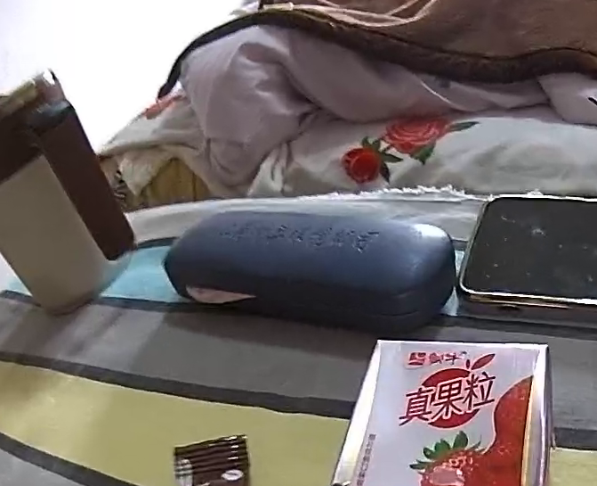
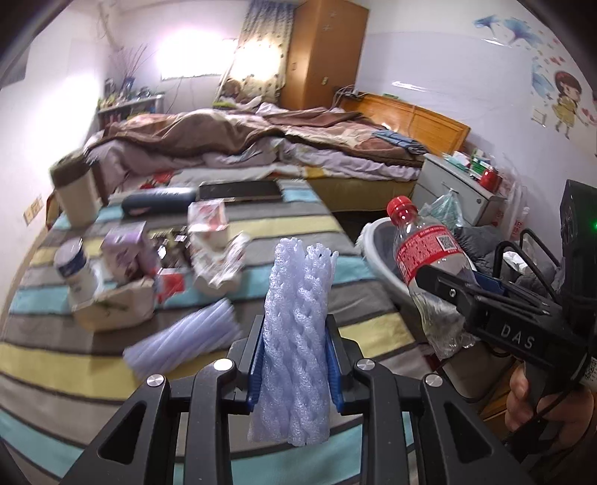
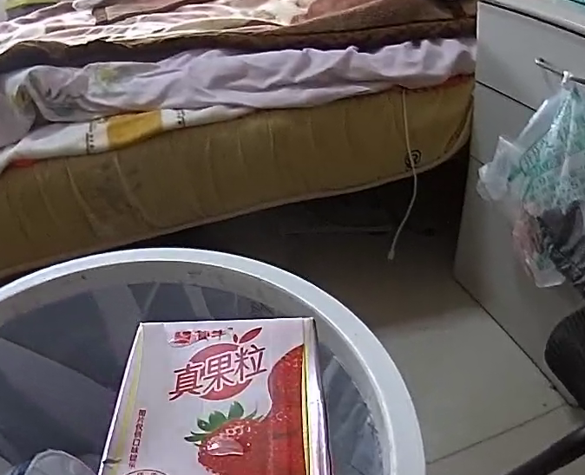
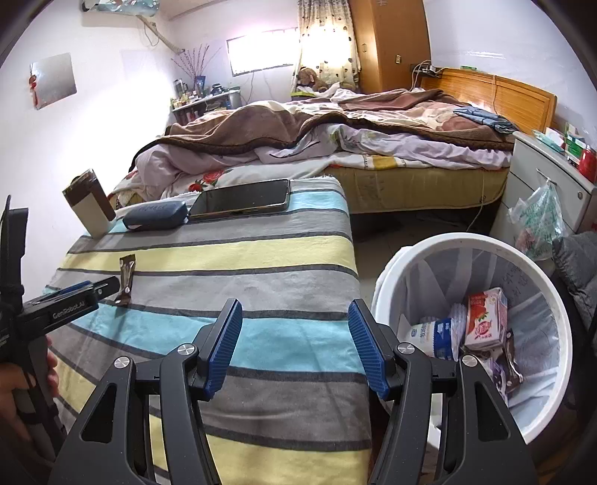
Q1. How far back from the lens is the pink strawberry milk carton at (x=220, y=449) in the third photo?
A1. About 11.0 cm.

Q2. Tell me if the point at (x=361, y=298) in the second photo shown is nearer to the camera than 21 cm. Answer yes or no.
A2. No.

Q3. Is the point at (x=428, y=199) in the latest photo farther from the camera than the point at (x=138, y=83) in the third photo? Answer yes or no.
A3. No.

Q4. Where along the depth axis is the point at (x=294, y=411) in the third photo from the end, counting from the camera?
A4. About 8.1 cm.

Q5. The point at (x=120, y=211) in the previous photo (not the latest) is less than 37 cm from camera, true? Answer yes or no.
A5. No.

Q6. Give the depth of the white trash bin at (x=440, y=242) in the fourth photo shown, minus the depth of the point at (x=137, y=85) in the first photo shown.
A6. -152.5 cm.

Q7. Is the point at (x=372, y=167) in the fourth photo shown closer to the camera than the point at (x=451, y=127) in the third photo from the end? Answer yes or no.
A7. Yes.

